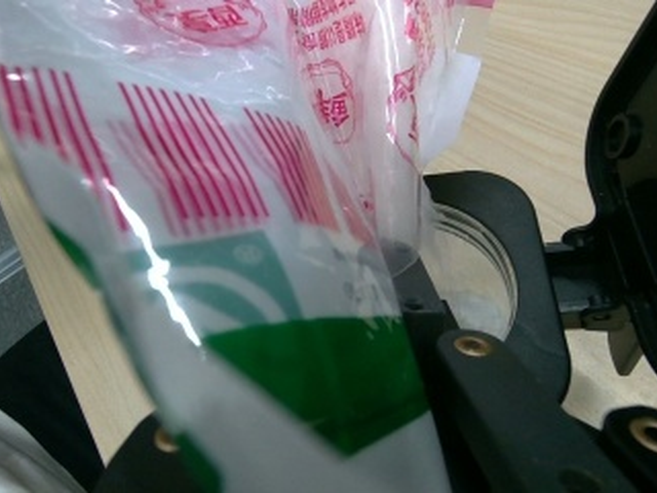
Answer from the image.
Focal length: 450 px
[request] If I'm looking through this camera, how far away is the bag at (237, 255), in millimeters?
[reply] 57 mm.
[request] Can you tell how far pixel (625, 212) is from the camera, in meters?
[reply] I'd estimate 0.100 m.
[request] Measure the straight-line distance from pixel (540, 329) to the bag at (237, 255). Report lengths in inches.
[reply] roughly 3.0 in
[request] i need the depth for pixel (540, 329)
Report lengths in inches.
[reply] It's 4.0 in away.
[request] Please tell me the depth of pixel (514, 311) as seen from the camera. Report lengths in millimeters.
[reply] 106 mm.
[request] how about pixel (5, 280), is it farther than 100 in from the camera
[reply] no
